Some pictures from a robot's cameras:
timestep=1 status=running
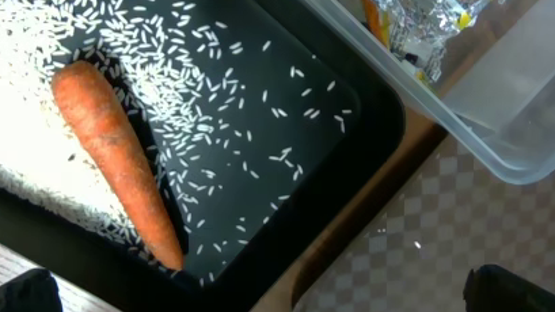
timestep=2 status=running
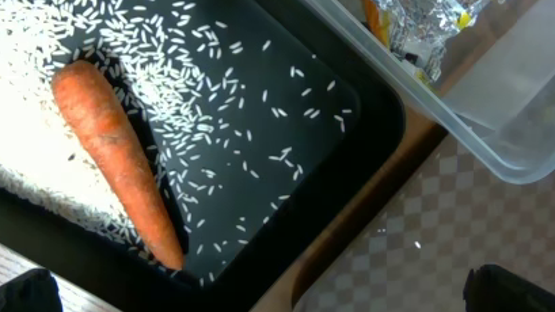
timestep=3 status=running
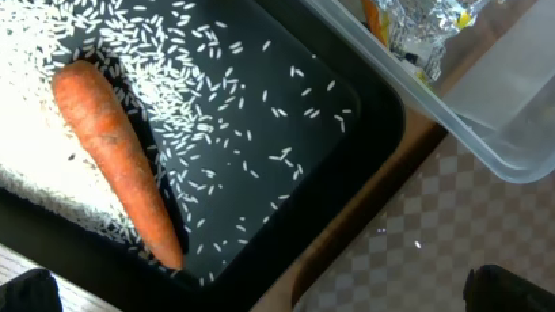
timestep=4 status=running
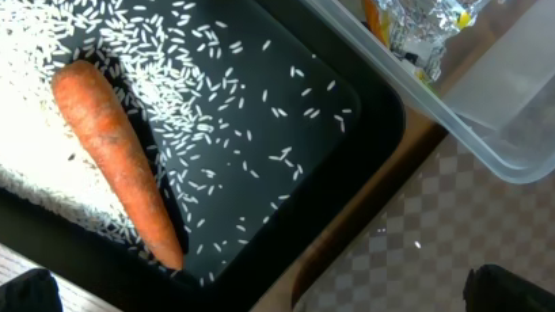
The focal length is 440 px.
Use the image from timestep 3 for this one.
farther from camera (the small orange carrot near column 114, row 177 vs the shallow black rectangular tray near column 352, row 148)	the shallow black rectangular tray
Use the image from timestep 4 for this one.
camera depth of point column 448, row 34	235mm
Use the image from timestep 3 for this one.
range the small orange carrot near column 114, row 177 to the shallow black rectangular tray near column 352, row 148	141mm
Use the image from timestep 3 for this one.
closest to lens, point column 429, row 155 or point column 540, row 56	point column 540, row 56
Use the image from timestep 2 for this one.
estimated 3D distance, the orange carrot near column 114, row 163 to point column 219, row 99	68mm
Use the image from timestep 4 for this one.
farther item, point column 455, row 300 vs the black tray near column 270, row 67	point column 455, row 300
